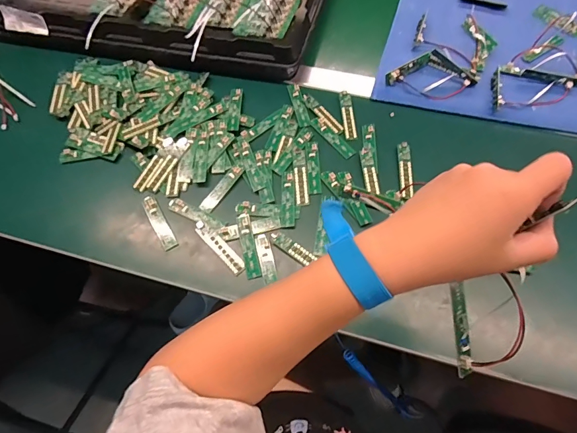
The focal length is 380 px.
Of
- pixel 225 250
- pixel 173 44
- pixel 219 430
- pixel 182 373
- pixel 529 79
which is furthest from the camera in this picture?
pixel 173 44

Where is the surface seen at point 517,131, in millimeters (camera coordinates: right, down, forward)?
(330, -122, 516)

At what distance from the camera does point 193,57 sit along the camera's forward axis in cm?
58.3

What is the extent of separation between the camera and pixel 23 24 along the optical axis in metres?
0.65

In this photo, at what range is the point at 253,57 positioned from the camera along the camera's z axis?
1.906 feet

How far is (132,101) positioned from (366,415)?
2.022 feet

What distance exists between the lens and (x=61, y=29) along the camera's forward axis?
2.139 ft

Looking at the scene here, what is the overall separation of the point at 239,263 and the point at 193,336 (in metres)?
0.21

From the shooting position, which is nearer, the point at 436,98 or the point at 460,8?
the point at 436,98

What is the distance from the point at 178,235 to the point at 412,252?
35.2cm

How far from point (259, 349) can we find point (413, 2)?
645 millimetres

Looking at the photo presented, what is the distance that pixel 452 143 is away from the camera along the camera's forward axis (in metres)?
0.55

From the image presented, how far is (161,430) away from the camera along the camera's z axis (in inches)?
8.85

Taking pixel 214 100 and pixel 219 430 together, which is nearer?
pixel 219 430

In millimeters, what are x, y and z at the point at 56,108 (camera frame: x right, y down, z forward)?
(-351, -164, 609)

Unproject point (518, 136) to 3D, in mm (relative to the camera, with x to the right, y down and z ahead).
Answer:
(333, -116, 519)

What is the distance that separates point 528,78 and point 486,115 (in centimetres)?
9.2

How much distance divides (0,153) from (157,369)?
27.84 inches

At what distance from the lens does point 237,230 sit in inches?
19.24

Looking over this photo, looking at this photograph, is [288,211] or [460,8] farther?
[460,8]

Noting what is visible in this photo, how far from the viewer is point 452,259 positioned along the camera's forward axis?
21.2 cm

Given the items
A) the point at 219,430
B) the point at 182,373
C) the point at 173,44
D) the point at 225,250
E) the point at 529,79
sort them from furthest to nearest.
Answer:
the point at 173,44 → the point at 529,79 → the point at 225,250 → the point at 182,373 → the point at 219,430

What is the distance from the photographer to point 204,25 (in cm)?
58.2
